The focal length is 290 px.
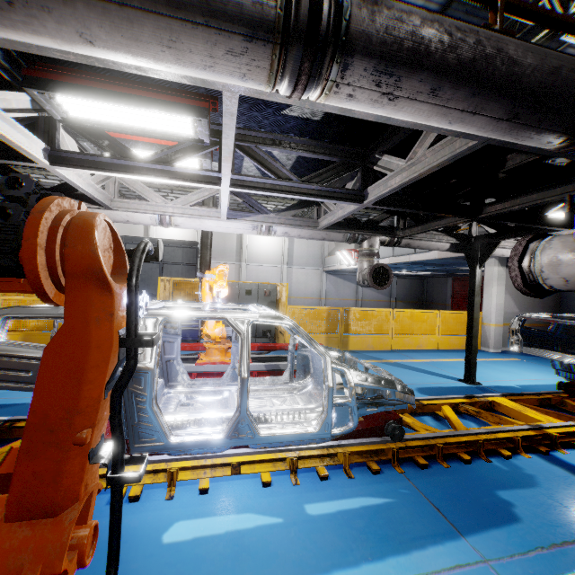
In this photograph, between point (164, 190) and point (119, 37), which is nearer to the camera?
point (119, 37)

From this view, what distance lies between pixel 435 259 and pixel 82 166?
14256mm

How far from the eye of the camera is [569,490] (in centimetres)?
325

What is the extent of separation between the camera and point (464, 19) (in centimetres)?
735

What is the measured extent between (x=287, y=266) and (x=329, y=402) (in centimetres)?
2511

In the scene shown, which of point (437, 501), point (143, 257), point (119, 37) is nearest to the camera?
point (143, 257)

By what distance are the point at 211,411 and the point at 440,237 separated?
246 inches

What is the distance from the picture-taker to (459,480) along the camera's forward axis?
11.0 feet

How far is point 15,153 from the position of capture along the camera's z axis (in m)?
3.22

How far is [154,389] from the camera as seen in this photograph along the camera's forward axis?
2.80 meters

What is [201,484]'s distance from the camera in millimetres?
2967

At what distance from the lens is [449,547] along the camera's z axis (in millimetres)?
2451

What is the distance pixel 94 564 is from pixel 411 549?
251 centimetres

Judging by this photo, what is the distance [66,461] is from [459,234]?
8.32 metres

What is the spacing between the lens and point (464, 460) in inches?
145

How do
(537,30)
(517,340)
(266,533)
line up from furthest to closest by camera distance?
1. (537,30)
2. (517,340)
3. (266,533)

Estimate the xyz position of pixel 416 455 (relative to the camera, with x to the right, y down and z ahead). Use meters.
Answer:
(1.64, 2.14, 3.66)

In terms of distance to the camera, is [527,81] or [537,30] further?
[537,30]

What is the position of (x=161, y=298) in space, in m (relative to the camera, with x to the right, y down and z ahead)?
(-4.03, 0.36, 9.18)

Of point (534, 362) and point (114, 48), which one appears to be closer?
point (114, 48)

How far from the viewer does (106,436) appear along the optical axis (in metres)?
3.18

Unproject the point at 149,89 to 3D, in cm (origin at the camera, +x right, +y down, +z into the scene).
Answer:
(-140, -201, 291)

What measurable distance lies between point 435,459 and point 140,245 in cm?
431
